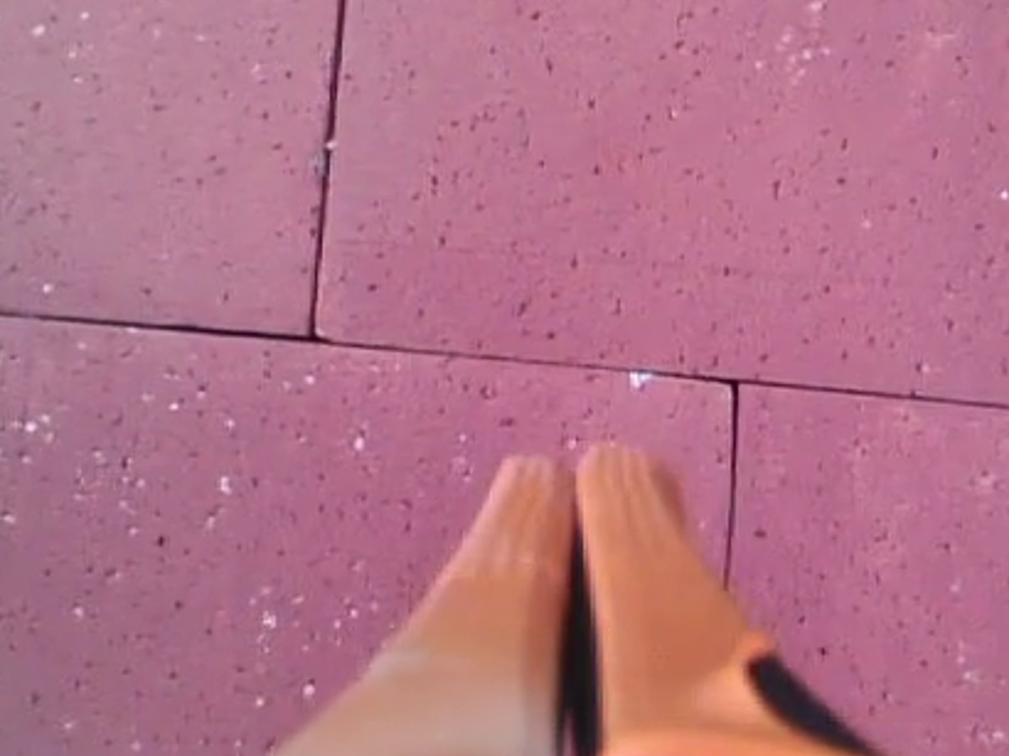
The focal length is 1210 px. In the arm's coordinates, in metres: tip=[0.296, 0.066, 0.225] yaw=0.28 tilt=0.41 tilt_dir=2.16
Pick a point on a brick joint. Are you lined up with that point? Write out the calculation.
Brick joint: pixel (732, 449)
Going straight down, the gripper lands at: (669, 372)
Error right in the image ≈ 0.017 m
Error up in the image ≈ -0.018 m
Image right, in the arm's axes = (cos(yaw), sin(yaw)) = (cos(0.28), sin(0.28)) = (0.961, 0.276)
Image up, in the arm's axes = (-sin(yaw), cos(yaw)) = (-0.276, 0.961)
Move = error right · image right + error up · image up = 0.017 · (0.961, 0.276) + (-0.018) · (-0.276, 0.961) = (0.021, -0.013) m
New position = tip + move = (0.296, 0.066) + (0.021, -0.013) = (0.317, 0.053) m
Length of the move = √(0.021² + (-0.013)²) = 0.025 m
Lined up (within 0.02 m)? 0.025 ≥ 0.02, so no
